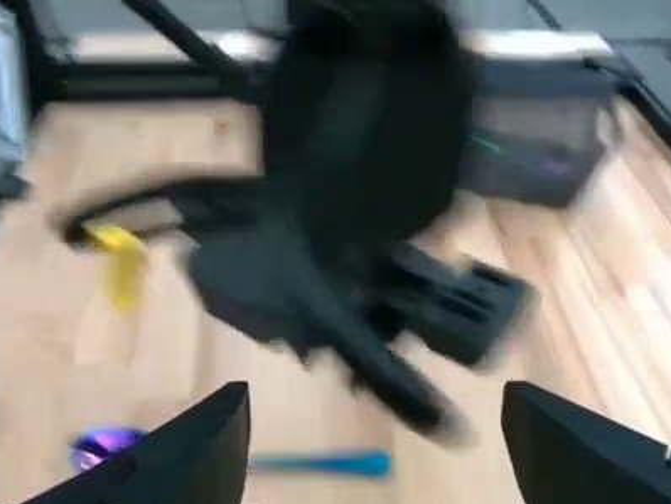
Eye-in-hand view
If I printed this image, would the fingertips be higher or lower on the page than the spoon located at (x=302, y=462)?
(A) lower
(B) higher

B

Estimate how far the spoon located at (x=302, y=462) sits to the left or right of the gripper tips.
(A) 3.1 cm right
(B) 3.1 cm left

B

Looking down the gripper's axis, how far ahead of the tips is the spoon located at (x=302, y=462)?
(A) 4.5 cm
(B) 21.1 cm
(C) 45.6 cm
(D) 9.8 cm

B

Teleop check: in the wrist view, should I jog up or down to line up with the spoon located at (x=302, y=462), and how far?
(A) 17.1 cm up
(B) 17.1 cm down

B

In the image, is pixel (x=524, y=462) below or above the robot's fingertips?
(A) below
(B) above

A

